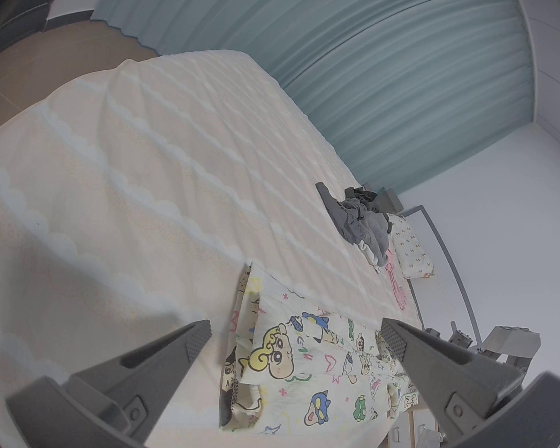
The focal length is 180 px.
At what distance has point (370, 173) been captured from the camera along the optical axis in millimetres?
1697

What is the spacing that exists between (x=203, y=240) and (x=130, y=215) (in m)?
0.071

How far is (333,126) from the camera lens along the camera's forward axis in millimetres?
1337

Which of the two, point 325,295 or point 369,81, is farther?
point 369,81

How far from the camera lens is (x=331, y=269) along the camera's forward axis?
0.344 metres

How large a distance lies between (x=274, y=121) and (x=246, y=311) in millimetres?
524

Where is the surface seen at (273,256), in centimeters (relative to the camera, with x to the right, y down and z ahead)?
(-0.8, 4.4, 23.9)

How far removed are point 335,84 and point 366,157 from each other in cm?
73.1

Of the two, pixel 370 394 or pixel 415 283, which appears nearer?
pixel 370 394

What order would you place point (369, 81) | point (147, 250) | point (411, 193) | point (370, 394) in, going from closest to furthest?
1. point (147, 250)
2. point (370, 394)
3. point (369, 81)
4. point (411, 193)

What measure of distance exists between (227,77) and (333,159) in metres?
0.708

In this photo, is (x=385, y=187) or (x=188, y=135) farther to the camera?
(x=385, y=187)

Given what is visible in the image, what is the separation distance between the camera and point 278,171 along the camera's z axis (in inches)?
14.54

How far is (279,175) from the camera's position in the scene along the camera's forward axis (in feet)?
1.193

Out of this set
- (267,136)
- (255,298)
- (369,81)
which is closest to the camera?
(255,298)

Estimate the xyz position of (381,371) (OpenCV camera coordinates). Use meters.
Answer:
(0.192, 0.286, 0.251)

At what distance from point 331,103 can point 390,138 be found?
638 mm

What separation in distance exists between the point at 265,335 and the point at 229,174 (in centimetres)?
20.8

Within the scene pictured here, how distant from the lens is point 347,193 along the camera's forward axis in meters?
0.753

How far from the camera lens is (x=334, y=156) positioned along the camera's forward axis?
1.063 m

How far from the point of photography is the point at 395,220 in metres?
1.492

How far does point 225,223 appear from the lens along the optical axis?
205mm

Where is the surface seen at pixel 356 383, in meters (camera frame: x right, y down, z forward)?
(0.107, 0.231, 0.189)
